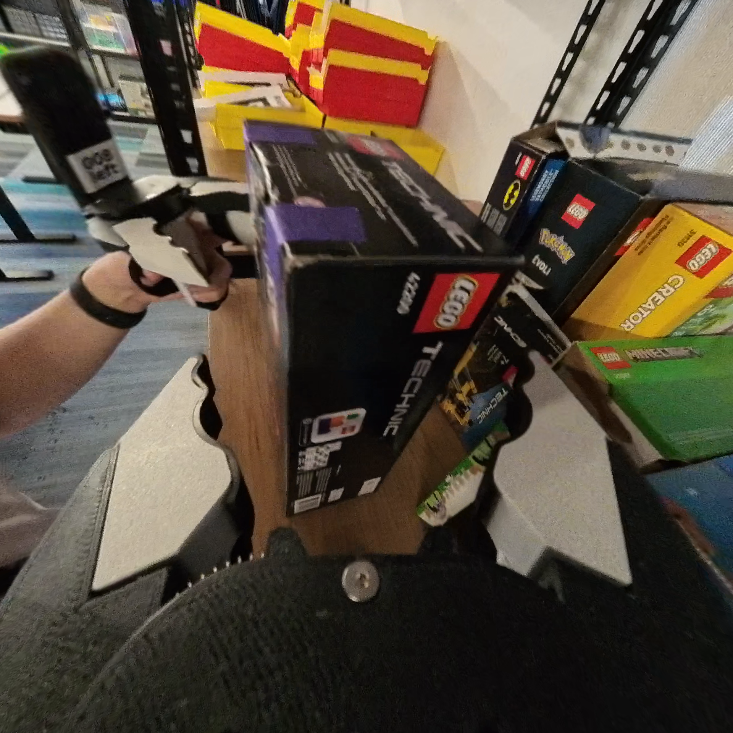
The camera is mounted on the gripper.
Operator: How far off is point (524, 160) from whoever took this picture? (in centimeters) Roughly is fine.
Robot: Looks like 27cm.
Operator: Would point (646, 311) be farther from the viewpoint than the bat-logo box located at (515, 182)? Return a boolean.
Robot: False
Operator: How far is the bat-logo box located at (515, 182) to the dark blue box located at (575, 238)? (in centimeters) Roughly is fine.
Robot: Roughly 7cm in a straight line.
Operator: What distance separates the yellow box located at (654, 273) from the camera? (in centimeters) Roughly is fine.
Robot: About 22cm from the camera.
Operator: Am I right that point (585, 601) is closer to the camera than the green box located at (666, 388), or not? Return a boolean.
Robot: True
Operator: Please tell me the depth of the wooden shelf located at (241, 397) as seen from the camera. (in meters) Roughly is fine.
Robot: 0.35m, roughly.
